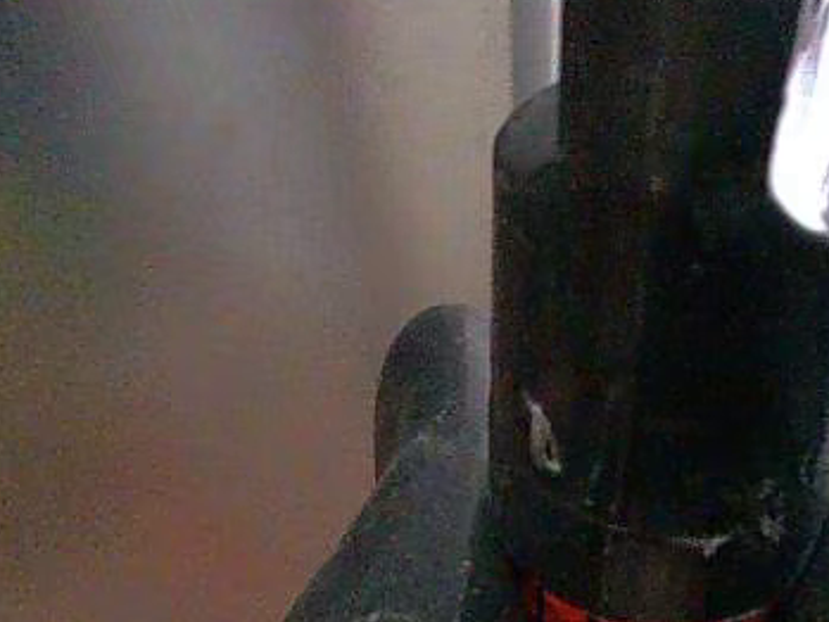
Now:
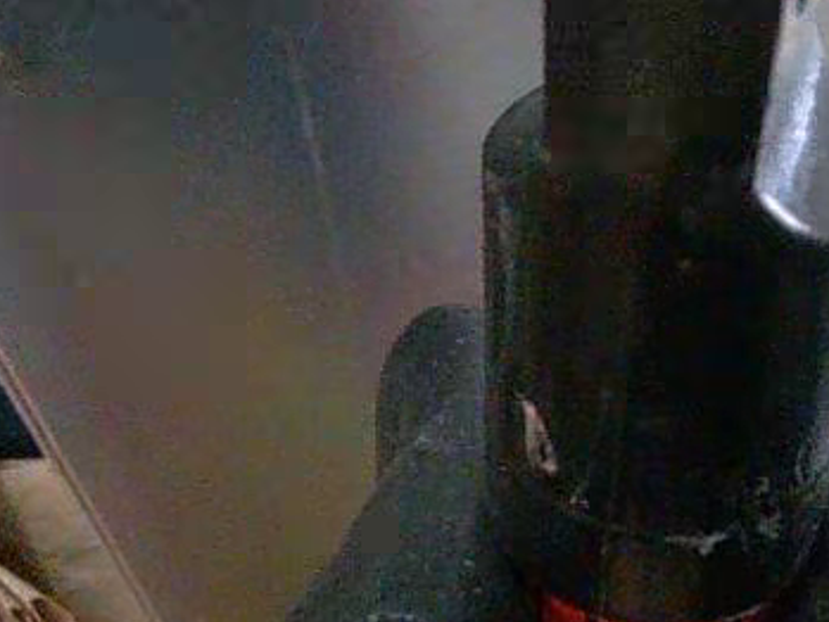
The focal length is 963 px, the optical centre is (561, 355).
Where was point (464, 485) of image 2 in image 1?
on the gripper
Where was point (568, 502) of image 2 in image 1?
on the gripper
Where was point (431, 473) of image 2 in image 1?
on the gripper
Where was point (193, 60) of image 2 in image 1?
out of view
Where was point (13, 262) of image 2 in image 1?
out of view
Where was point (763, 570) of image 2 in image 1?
on the gripper
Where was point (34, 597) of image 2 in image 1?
out of view
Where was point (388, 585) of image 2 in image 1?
on the gripper
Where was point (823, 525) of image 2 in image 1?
on the gripper
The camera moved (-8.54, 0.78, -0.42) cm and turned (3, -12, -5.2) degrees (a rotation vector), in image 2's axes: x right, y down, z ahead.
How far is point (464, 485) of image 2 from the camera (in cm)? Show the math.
In image 1: it moves with the camera, so can't triangulate
Estimated depth ≈ 7.0 cm
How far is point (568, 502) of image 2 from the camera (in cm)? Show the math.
In image 1: it moves with the camera, so can't triangulate
Estimated depth ≈ 6.2 cm
